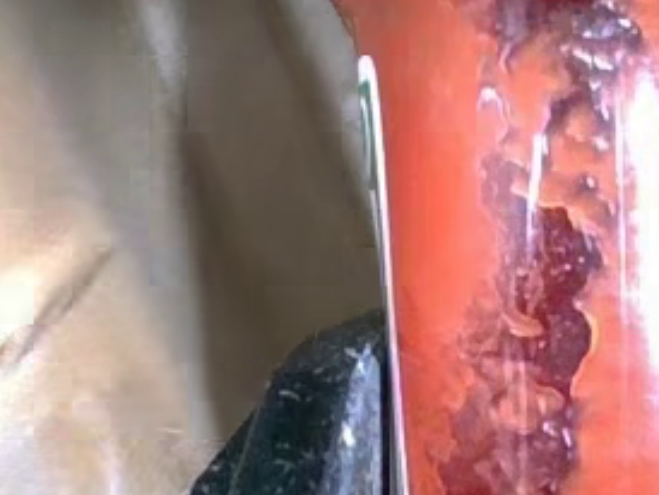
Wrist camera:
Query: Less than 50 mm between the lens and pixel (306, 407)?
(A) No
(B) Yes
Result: (A)
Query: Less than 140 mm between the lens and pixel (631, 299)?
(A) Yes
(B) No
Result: (A)
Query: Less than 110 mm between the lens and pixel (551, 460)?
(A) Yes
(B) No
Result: (A)
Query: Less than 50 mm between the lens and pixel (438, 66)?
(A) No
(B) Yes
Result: (A)
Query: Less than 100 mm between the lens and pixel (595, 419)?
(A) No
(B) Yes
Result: (B)
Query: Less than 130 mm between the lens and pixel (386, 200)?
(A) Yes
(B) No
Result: (A)
